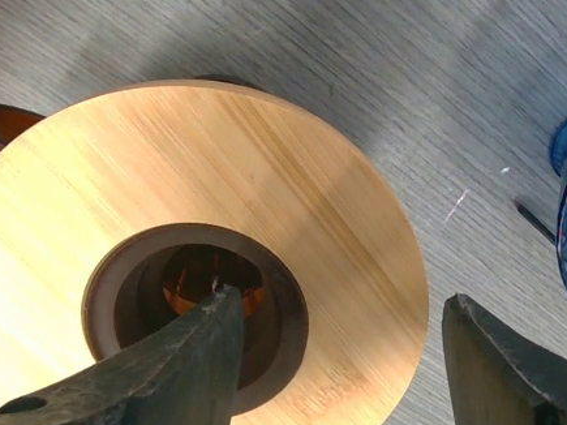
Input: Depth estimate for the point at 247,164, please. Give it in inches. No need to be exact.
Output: 5 in
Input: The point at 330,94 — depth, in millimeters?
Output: 219 mm
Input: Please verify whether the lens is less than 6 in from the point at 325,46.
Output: No
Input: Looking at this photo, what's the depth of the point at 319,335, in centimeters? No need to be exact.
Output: 15 cm
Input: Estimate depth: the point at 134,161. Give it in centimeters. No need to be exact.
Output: 13 cm
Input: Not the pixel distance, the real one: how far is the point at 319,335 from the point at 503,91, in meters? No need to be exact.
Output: 0.13 m
